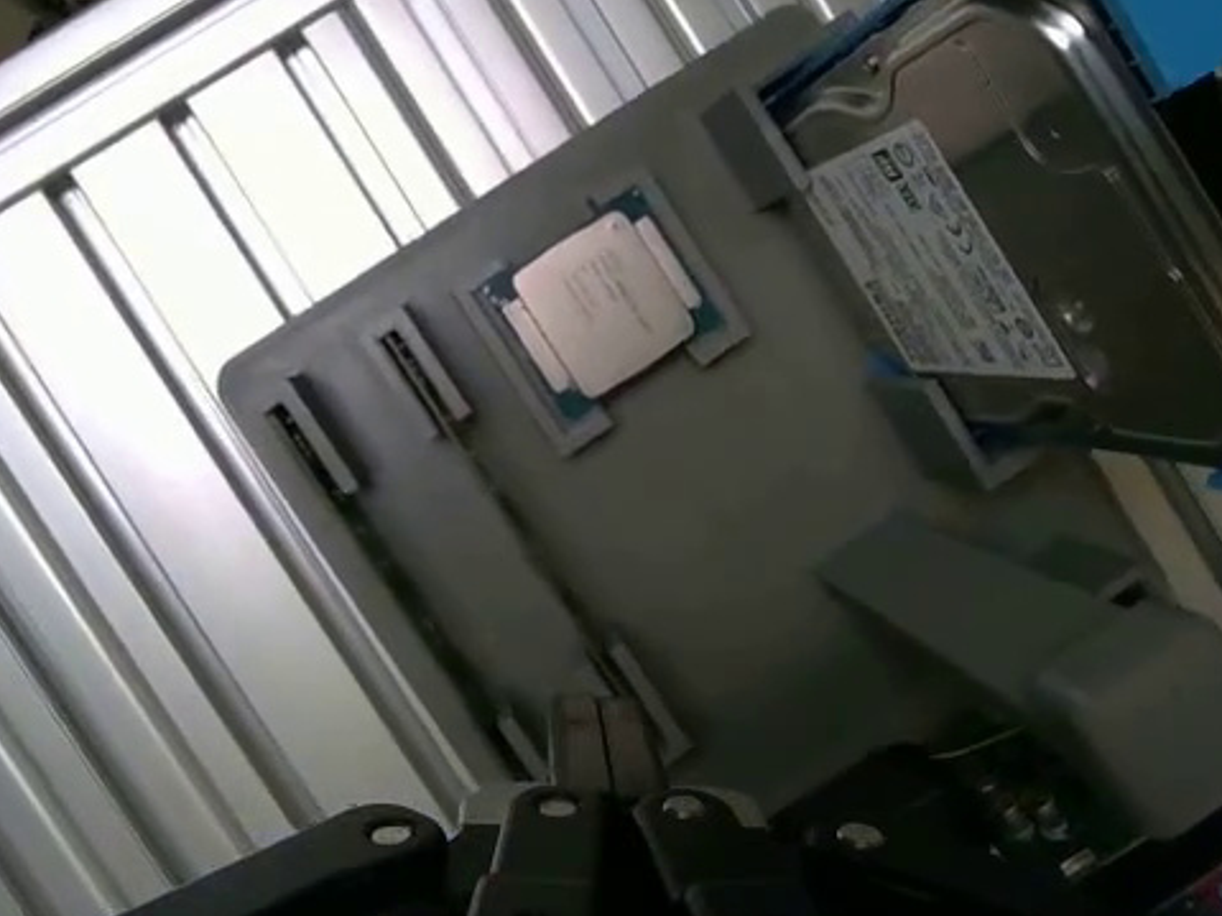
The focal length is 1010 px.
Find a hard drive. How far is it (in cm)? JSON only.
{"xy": [1011, 207], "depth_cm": 18.8}
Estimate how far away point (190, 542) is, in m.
0.29
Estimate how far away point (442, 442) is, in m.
0.29
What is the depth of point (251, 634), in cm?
29.6
